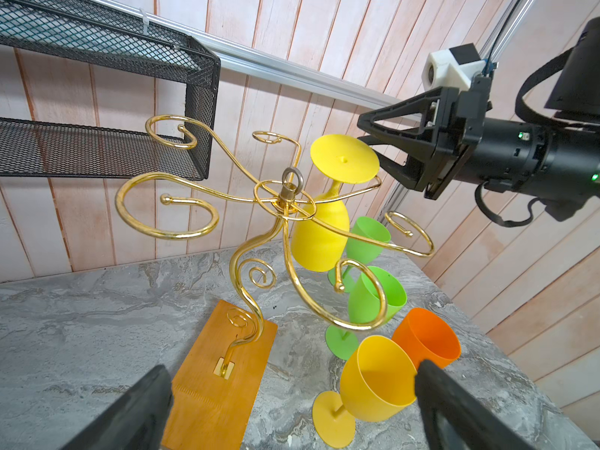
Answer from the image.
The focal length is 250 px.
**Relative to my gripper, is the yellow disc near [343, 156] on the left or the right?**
Right.

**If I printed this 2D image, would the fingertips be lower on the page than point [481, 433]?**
No.

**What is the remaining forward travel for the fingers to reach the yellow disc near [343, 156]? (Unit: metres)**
0.174 metres.

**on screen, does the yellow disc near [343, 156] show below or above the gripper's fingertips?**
Above.

